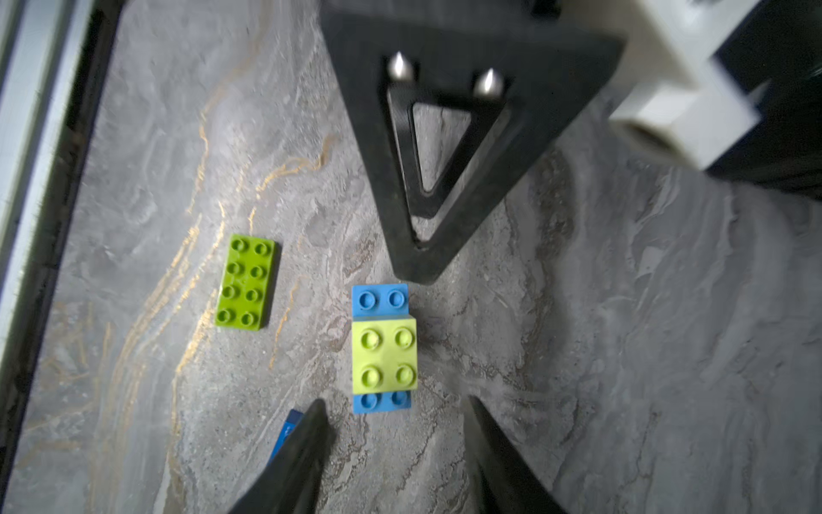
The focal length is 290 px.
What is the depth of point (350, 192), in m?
0.235
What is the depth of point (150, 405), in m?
0.206
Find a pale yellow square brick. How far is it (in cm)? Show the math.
Position in the image: (384, 358)
Edge pixels: (352, 355), (417, 354)
Apparent size = √((417 − 352)² + (355 − 354)²) = 65 px
Physical size ≈ 3.2 cm
Distance = focal length × physical size / apparent size = 290 × 3.2 / 65 = 14.3 cm
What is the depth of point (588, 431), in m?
0.260
